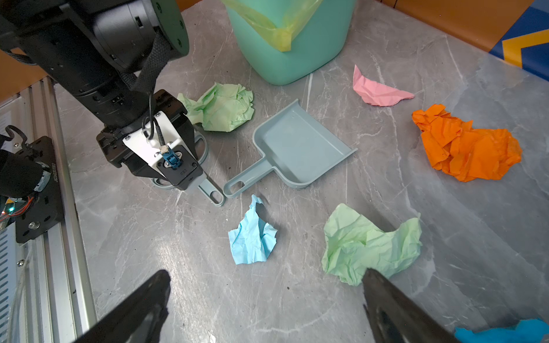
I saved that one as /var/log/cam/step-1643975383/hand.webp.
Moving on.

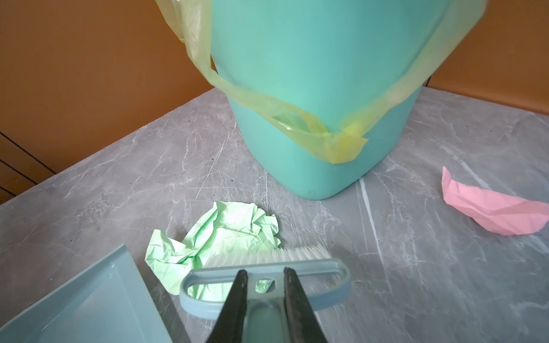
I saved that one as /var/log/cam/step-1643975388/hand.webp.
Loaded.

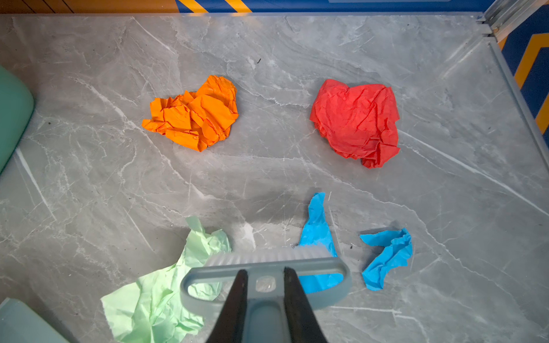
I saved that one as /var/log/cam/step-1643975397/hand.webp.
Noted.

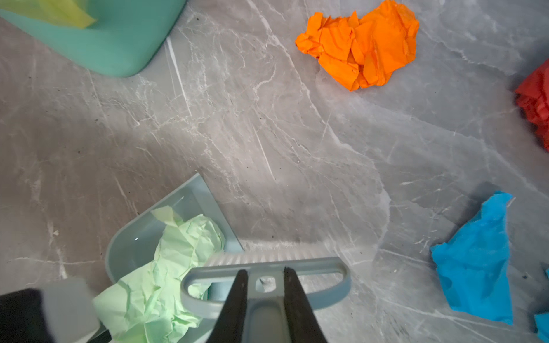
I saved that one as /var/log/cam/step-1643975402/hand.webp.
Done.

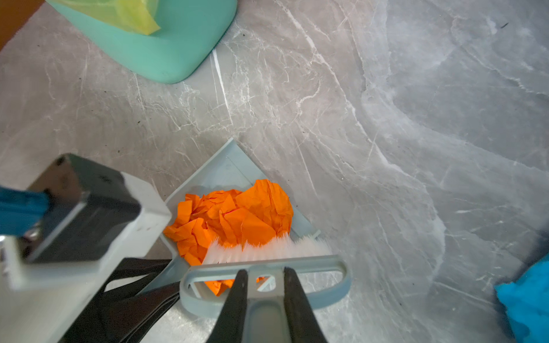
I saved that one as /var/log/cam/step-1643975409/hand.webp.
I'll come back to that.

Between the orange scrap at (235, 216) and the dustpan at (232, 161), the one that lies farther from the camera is the dustpan.
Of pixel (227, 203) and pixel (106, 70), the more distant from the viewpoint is pixel (106, 70).
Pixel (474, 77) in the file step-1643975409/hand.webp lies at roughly 8.5 in from the camera.
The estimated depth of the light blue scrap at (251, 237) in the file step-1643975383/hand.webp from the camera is 10.0 in.
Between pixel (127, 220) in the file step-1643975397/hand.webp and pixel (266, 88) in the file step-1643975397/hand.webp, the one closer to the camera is pixel (127, 220) in the file step-1643975397/hand.webp.
